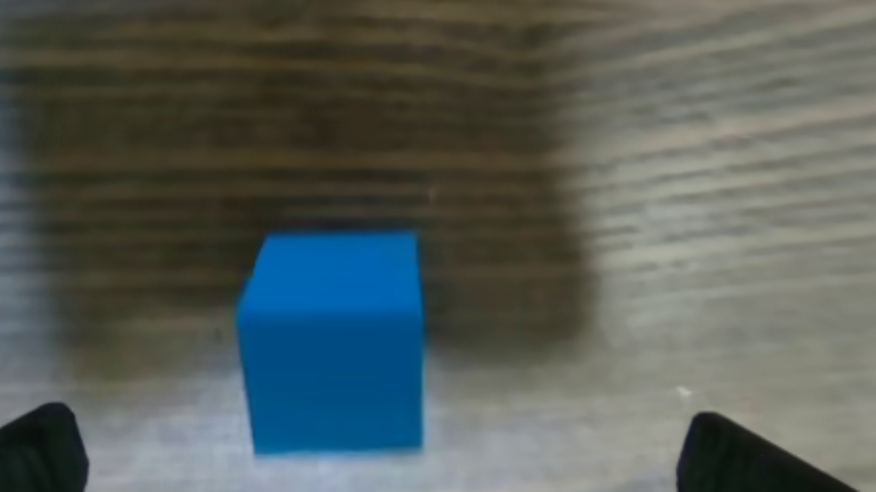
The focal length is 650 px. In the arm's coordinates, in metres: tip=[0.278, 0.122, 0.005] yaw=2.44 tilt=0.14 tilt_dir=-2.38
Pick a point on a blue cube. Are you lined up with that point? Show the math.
Blue cube: pixel (331, 323)
Going straight down, the gripper lands at: (380, 446)
Error right in the picture ≈ -0.007 m
Error up in the picture ≈ 0.023 m
Picture right, in the arm's axes = (cos(yaw), sin(yaw)) = (cos(2.44), sin(2.44)) = (-0.764, 0.645)
Picture up, in the arm's axes = (-sin(yaw), cos(yaw)) = (-0.645, -0.764)
Move = error right × picture right + error up × picture up = -0.007 × (-0.764, 0.645) + 0.023 × (-0.645, -0.764) = (-0.009, -0.022) m
Target = tip + move = (0.278, 0.122) + (-0.009, -0.022) = (0.269, 0.100) m
Length of the move = √((-0.009)² + (-0.022)²) = 0.024 m
Lined up (within 0.02 m)? 0.024 ≥ 0.02, so no
